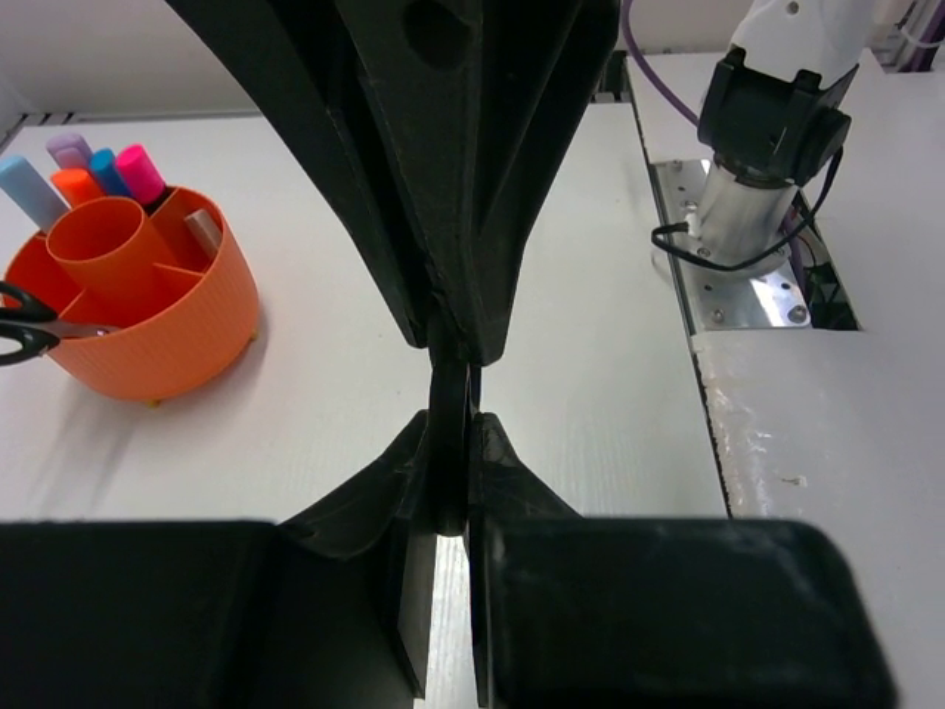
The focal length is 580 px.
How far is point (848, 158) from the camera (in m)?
0.543
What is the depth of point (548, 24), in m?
0.084
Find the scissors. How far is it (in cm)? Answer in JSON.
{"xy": [31, 324], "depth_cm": 34.3}
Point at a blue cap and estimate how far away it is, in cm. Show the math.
Position in the image: (21, 180)
Edge pixels: (17, 203), (42, 178)
Span in pixels = sqrt((42 - 17)^2 + (203 - 178)^2) = 35 px
Real span: about 2.3 cm
Distance = focal length * real span / span in pixels = 580 * 2.3 / 35 = 38.1 cm
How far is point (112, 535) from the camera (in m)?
0.034
